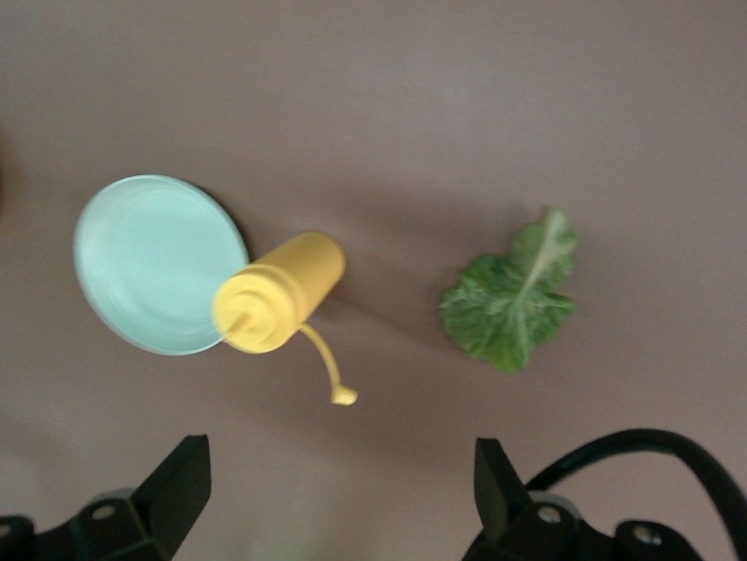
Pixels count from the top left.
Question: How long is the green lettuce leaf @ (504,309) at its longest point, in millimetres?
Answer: 158 mm

